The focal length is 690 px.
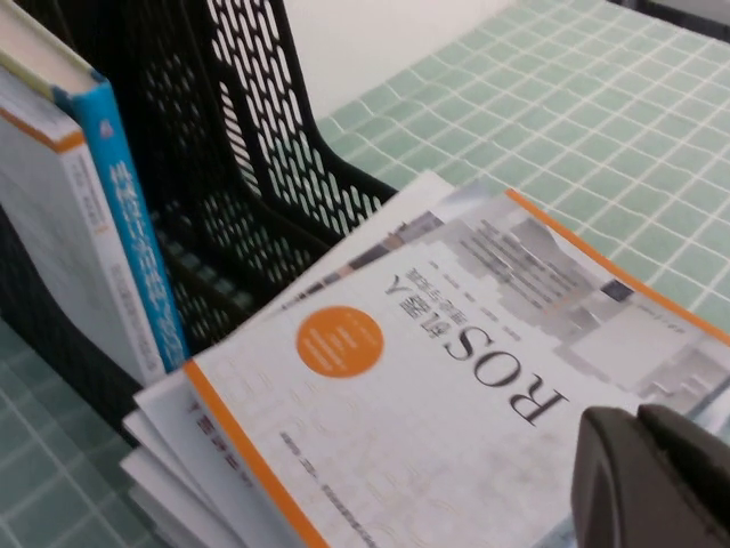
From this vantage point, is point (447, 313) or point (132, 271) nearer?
point (132, 271)

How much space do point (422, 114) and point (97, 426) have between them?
477 millimetres

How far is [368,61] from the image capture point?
0.807m

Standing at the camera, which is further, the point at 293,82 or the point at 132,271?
the point at 293,82

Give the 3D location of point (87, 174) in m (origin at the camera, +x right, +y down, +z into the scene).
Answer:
(-0.120, -0.046, 0.299)

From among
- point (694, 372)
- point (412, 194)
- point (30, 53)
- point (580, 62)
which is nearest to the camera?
point (30, 53)

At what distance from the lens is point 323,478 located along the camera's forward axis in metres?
0.354

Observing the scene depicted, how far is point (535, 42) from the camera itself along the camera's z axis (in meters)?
0.894

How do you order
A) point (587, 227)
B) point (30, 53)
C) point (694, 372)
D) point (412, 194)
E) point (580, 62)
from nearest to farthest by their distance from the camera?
point (30, 53) → point (694, 372) → point (412, 194) → point (587, 227) → point (580, 62)

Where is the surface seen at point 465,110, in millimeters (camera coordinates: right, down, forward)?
(111, -194, 791)

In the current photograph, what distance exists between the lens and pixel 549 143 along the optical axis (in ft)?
2.426

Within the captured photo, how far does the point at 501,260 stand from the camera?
459mm

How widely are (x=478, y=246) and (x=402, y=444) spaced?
16.2 centimetres

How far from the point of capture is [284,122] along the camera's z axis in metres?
0.554

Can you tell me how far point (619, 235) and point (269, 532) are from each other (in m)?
0.432

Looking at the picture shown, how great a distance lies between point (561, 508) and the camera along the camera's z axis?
33.4cm

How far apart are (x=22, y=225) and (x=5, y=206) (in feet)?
0.055

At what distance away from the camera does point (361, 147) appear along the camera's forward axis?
744mm

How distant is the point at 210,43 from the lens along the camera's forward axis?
528 mm

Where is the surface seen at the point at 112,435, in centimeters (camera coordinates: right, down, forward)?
(-18.8, 11.4, 51.5)

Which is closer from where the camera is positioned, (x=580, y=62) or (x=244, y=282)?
(x=244, y=282)

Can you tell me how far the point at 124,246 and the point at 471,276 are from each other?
0.709 ft

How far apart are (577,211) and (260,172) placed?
0.979ft
